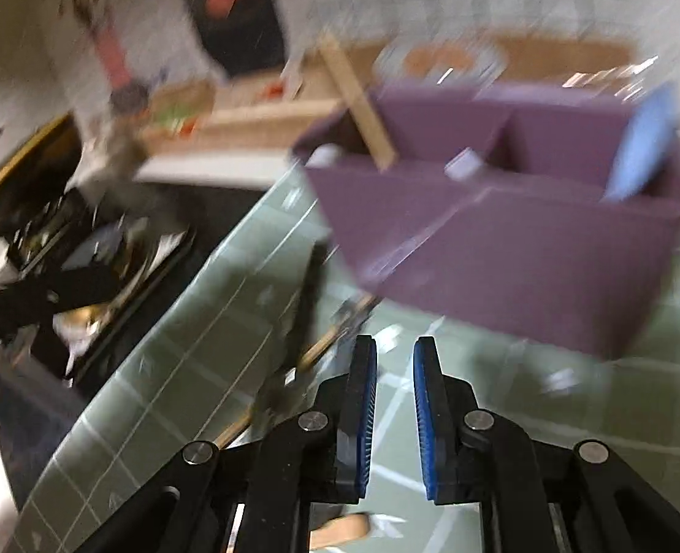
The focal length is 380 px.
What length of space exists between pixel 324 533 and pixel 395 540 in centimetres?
3.3

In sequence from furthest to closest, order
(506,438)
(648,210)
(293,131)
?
(293,131) > (648,210) > (506,438)

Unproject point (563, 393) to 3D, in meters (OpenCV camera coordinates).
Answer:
(0.106, 0.059, 0.154)

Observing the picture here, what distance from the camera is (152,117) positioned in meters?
0.583

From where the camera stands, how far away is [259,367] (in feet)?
0.747

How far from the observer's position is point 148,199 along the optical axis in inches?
19.03

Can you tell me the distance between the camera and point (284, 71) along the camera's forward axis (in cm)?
36.3

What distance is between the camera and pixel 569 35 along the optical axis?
0.623 feet

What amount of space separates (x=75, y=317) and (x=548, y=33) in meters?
0.483

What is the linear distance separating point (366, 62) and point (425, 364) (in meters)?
0.301

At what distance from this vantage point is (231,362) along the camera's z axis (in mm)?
237

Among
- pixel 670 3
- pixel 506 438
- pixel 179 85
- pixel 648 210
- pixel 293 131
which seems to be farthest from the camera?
pixel 179 85

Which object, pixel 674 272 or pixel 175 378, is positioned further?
pixel 175 378

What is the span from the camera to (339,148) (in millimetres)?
195

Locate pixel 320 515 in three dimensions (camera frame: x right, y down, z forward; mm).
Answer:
(-13, 114, 154)

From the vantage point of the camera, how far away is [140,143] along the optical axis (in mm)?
659

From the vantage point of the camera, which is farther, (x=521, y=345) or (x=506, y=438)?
(x=521, y=345)

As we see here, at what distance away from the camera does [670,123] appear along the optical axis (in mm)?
101

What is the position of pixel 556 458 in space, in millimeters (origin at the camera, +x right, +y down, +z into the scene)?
(44, 40, 64)

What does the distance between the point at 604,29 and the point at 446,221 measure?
0.661ft

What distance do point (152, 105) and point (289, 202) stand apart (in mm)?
429

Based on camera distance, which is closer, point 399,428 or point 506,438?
point 506,438

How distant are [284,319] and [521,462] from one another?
7.89 inches
